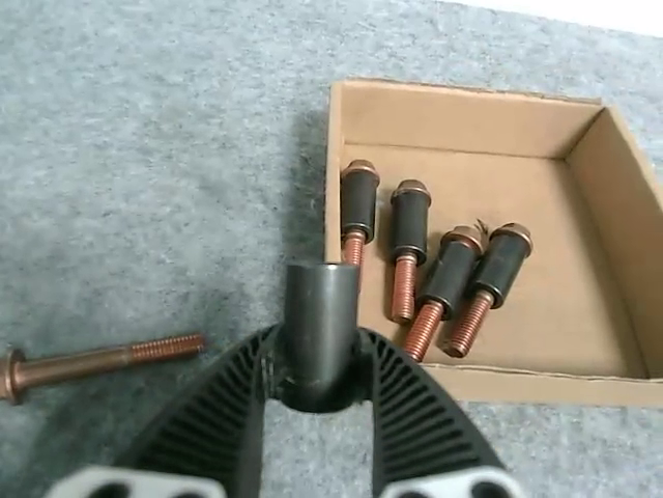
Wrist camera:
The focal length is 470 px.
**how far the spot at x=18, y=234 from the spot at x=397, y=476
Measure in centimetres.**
Best guess: 20.3 centimetres.

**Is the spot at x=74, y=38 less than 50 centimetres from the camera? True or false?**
true

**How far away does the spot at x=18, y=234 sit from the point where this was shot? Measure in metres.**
It's roughly 0.206 metres from the lens.

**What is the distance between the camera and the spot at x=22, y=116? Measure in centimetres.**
Somewhere near 25.2 centimetres.

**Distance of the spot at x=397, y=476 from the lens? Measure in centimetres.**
8.0 centimetres.

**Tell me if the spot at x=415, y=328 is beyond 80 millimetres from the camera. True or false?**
true

